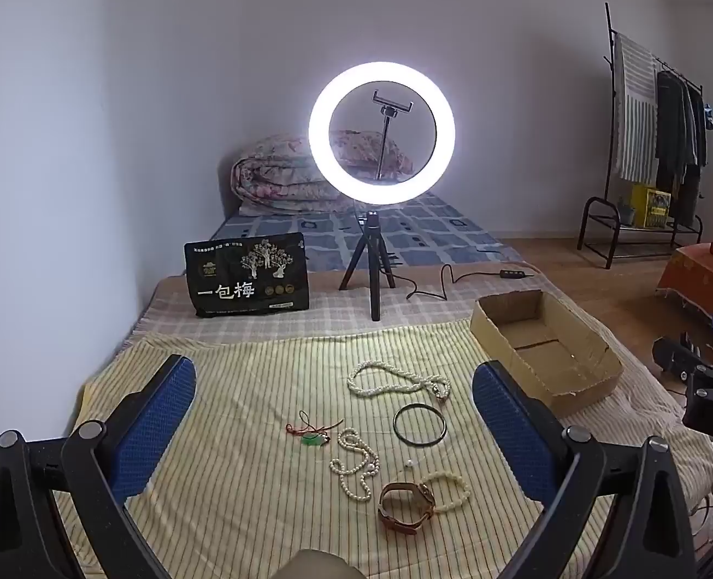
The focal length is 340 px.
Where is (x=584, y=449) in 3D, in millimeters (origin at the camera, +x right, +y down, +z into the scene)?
(56, 40, 62)

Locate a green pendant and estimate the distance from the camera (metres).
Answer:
(312, 437), 0.385 metres

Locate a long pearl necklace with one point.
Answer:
(398,382)

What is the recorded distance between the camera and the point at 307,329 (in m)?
0.59

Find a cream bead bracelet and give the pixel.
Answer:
(449, 490)

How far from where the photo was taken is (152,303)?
62.9 centimetres

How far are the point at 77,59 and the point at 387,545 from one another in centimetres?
76.7

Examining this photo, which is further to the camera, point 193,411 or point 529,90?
point 529,90

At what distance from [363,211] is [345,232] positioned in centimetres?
27.8

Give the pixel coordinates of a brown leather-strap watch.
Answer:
[405, 507]

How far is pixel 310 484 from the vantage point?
0.33m

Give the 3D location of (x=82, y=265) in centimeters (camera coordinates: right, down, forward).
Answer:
(-43.1, -2.9, 40.3)

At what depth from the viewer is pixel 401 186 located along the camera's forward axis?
583 millimetres

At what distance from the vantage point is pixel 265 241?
607mm

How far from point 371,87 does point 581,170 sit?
2.13m

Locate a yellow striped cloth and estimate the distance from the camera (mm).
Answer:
[231,510], 283 mm

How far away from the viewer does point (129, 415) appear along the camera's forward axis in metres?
0.07

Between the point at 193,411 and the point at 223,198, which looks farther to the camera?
the point at 223,198

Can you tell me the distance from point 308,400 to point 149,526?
27.1 cm

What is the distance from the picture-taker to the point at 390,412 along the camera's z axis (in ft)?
1.39

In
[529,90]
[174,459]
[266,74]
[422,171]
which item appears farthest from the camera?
[529,90]

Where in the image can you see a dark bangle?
(420, 424)

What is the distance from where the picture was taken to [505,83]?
1576 millimetres
